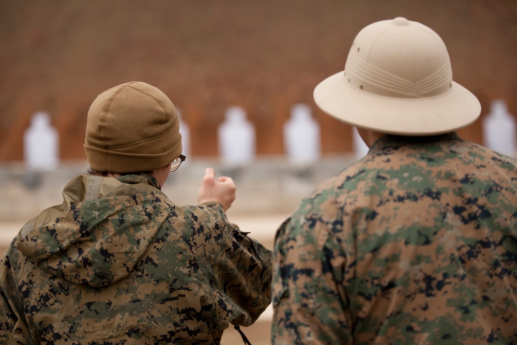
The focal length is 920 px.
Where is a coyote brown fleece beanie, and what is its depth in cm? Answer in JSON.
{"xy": [132, 130], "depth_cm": 191.8}
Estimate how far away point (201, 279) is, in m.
1.900
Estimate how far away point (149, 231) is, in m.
1.876
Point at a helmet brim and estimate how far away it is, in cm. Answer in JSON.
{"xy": [397, 108], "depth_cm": 170.4}
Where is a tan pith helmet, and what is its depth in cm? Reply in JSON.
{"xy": [397, 84], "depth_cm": 171.7}
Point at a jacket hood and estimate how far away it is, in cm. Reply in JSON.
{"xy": [95, 228], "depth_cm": 186.9}
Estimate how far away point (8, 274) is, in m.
1.929
